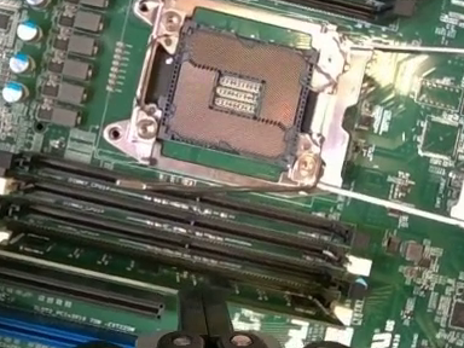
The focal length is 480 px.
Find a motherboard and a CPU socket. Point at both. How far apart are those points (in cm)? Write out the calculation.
Motherboard: at (302, 128), depth ≈ 20.5 cm
CPU socket: at (254, 97), depth ≈ 20.6 cm
Gap in the image plane ≈ 2.5 cm
Depth gap = 20.6 − 20.5 = 0.1 cm
Straight-line distance = √(gap in the image plane² + depth gap²) = √(2.5² + 0.1²) = 2.5 cm
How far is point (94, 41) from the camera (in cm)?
20.0
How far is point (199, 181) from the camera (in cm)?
20.5
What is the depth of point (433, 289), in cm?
20.8
